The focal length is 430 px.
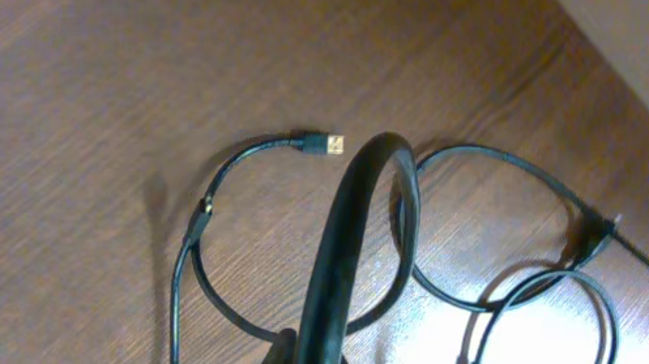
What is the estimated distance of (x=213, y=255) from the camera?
11.40 inches

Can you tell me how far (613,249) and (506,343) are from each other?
0.125m

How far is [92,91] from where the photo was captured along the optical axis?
0.286 metres

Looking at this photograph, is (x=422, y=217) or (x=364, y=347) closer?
(x=364, y=347)

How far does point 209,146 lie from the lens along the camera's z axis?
0.298 meters

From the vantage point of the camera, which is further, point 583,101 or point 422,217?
point 583,101

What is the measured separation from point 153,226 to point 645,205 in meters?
0.400

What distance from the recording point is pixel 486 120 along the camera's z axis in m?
0.346

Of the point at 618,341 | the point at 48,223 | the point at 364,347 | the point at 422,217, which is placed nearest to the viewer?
the point at 48,223

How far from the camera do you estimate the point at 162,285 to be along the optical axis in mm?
280

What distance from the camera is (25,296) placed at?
0.860ft

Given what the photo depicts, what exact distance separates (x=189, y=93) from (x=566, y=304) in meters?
0.334

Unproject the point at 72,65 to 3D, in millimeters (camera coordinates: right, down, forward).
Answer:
(-173, -80, 286)

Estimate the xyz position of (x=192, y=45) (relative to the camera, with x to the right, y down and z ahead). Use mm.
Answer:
(-95, -99, 305)

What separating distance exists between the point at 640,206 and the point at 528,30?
0.584 ft

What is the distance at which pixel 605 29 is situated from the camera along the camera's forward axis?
1.187 feet

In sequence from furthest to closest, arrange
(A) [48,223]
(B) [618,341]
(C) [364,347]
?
1. (B) [618,341]
2. (C) [364,347]
3. (A) [48,223]

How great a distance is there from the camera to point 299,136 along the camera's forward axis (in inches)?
12.31

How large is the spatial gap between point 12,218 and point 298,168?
0.192 m

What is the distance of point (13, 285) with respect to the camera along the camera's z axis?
0.858 feet

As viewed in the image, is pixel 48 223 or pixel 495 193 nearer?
pixel 48 223

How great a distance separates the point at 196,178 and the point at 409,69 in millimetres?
183

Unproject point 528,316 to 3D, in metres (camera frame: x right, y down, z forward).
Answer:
(0.160, 0.106, 0.333)
